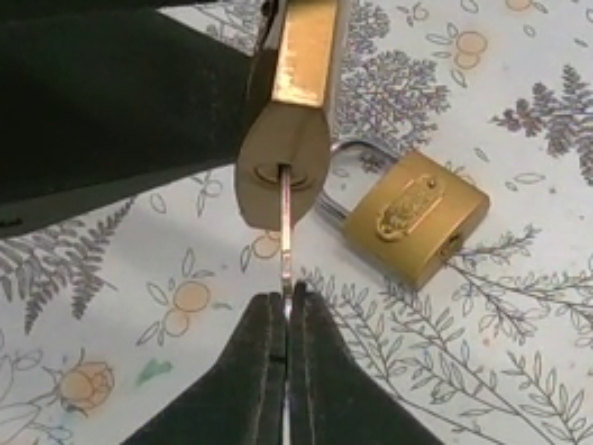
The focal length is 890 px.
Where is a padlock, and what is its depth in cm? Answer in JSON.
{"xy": [414, 221], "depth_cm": 26.9}
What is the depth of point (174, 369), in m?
0.279
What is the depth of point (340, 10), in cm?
14.5
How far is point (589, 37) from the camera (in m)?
0.301
